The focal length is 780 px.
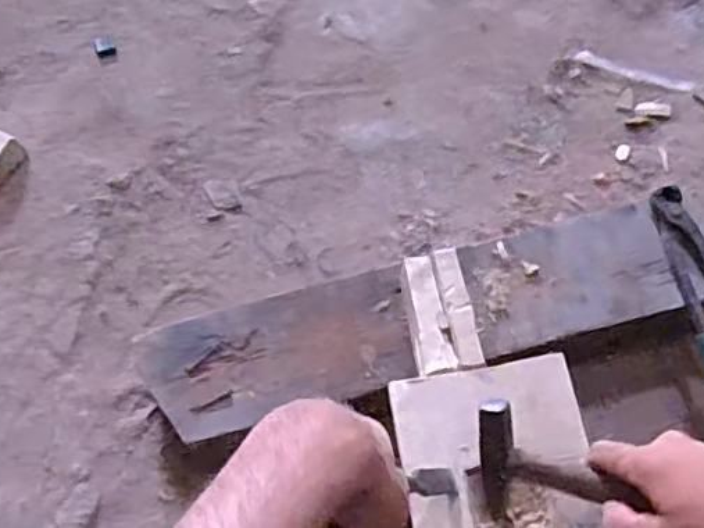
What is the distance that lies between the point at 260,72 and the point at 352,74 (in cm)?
11.0

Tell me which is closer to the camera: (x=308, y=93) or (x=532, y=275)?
(x=532, y=275)

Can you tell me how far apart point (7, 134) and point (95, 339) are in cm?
27.1

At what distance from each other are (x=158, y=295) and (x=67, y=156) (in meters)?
0.216

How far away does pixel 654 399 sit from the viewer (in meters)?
0.683

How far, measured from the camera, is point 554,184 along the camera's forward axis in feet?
2.767

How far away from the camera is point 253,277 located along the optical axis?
806 millimetres

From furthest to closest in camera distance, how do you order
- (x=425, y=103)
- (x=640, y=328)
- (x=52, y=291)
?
(x=425, y=103) → (x=52, y=291) → (x=640, y=328)

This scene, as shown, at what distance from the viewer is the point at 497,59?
0.928m

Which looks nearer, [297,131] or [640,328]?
[640,328]

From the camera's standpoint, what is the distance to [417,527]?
21.46 inches

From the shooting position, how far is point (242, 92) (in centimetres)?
92.8

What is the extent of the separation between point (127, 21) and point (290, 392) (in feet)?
1.873

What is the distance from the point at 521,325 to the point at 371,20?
0.471 metres

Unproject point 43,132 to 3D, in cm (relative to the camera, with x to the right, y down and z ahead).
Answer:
(-35.5, -15.1, 91.2)

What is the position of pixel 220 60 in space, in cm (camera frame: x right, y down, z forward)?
(-15.9, -24.5, 94.6)

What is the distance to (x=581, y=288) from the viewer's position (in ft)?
2.290

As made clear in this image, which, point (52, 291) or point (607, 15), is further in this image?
point (607, 15)

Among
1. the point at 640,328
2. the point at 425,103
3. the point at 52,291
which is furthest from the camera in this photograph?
the point at 425,103

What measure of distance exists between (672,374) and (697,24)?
49.0cm

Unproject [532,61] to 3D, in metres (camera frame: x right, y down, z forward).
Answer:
(0.215, -0.241, 0.921)

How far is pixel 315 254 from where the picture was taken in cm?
82.7

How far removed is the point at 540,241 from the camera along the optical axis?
0.720 meters
